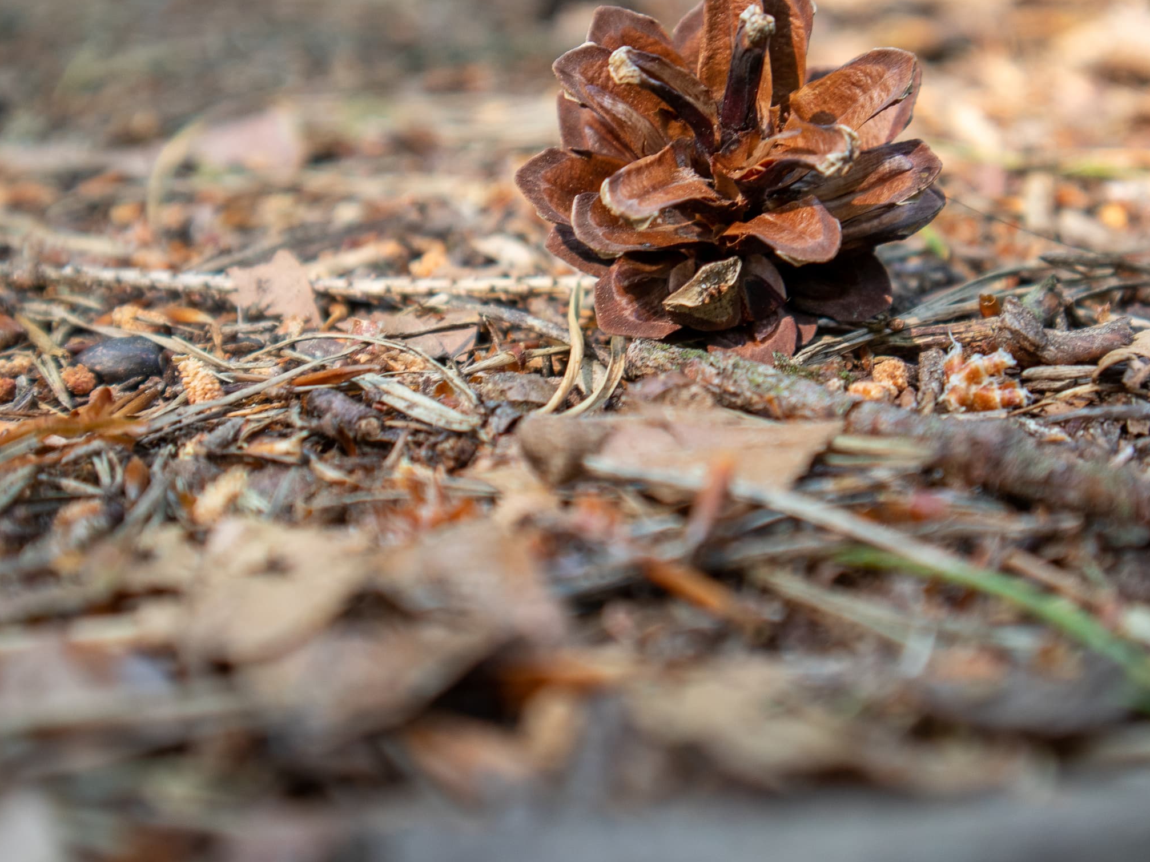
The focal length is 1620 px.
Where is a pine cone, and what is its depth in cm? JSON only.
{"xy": [731, 169], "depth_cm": 19.3}
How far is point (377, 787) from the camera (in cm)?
13.2
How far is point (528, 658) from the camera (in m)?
0.141
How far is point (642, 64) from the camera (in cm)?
19.0
